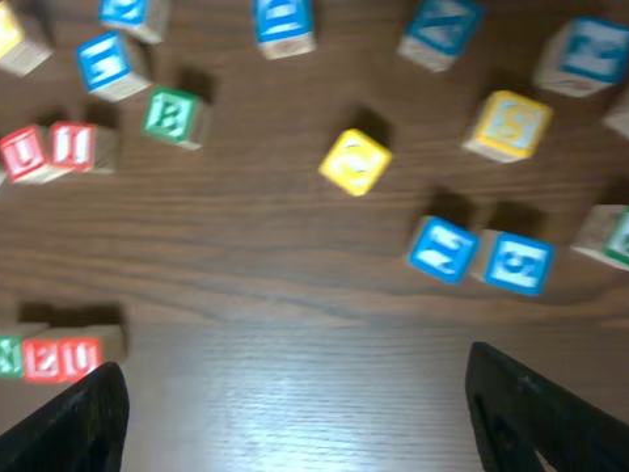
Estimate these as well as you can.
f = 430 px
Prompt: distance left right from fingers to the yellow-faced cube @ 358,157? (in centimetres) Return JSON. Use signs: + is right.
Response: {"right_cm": 4.3}

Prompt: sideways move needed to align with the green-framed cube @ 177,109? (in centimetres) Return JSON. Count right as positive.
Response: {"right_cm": -6.7}

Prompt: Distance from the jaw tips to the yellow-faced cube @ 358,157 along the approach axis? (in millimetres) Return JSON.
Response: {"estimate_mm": 173}

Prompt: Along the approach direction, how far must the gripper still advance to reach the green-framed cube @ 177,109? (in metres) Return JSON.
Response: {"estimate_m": 0.201}

